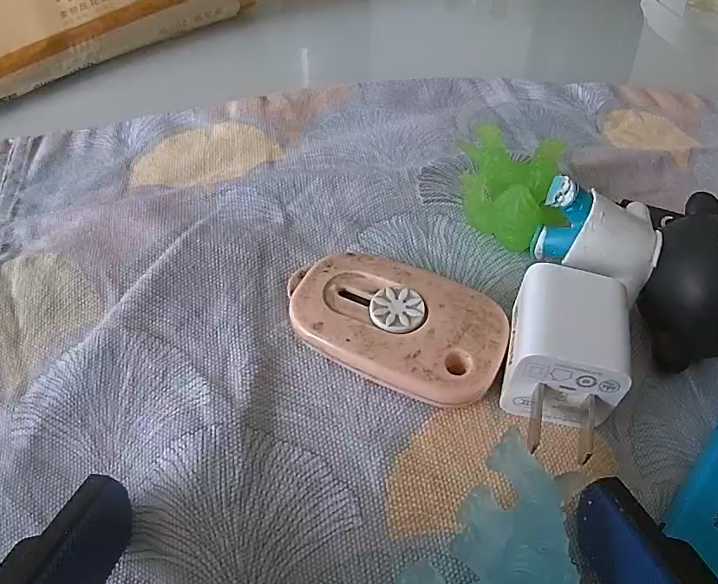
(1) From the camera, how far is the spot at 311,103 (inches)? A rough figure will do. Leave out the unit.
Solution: 8
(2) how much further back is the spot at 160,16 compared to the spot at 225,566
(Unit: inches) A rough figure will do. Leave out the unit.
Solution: 6
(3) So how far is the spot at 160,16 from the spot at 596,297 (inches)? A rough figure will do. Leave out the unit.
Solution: 10
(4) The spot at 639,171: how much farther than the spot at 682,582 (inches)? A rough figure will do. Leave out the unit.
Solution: 5
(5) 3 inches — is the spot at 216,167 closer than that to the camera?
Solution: no
